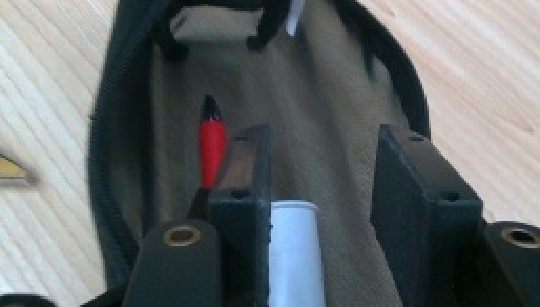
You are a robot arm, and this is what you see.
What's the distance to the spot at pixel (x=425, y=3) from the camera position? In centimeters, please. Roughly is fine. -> 27 cm
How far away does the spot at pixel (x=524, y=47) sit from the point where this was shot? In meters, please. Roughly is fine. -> 0.27 m
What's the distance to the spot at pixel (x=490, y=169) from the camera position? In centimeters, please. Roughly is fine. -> 22 cm
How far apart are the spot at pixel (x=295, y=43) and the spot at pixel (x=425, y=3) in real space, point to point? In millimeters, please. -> 103 mm
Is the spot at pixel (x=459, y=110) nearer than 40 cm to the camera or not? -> Yes
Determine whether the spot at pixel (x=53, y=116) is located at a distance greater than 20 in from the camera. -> No
